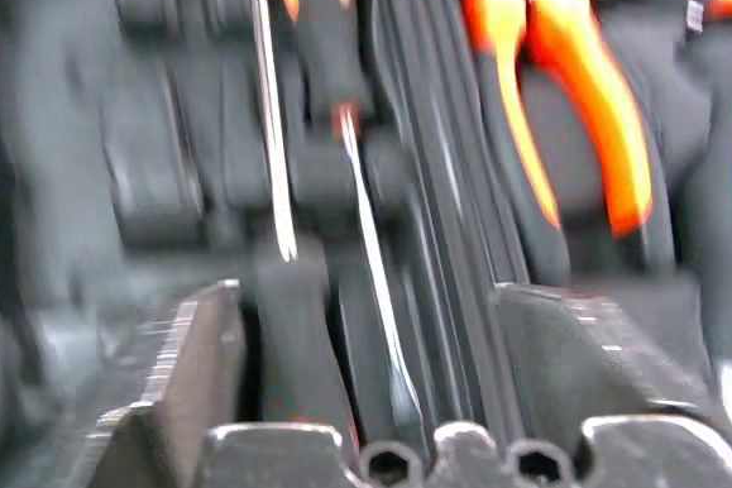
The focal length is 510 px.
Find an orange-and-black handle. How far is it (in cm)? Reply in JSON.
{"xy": [320, 6], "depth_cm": 15.4}
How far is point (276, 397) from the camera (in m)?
0.120
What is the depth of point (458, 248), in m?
0.132
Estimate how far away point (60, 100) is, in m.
0.157
